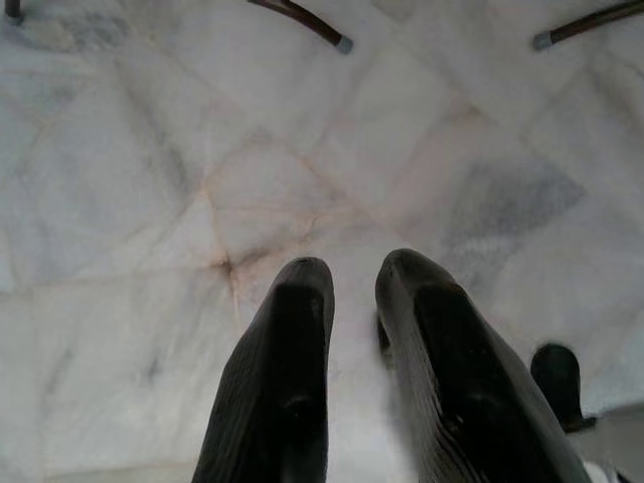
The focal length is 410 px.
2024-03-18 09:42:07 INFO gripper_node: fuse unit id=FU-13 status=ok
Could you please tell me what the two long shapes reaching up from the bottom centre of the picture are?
They appear to be the dark fingers of the gripper itself.
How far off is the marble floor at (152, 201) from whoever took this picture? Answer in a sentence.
The scene depth at the marble floor at (152, 201) is 68.9 centimeters.
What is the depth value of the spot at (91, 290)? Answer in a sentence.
The distance between the lens and the spot at (91, 290) is 68.2 centimeters.
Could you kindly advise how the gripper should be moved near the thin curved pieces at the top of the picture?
Please move slowly and keep the gripper clear of them so that it doesn't knock into them.
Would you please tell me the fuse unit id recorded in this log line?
FU-13
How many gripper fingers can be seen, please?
Two fingers.
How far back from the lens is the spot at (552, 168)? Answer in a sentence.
The range from the camera to the spot at (552, 168) is 63.8 centimeters.
